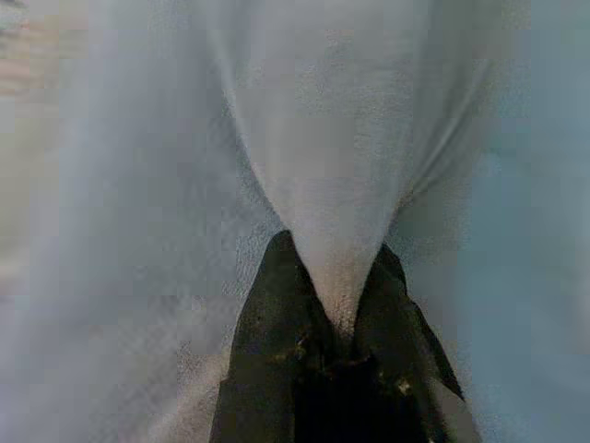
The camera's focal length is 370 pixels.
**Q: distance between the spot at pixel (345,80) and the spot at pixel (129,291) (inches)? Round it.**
3 in

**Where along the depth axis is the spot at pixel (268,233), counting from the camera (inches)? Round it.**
4 in

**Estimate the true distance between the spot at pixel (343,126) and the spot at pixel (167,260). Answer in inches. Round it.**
2 in

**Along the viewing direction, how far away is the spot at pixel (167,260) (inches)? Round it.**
4 in

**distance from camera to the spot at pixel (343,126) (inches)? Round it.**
3 in

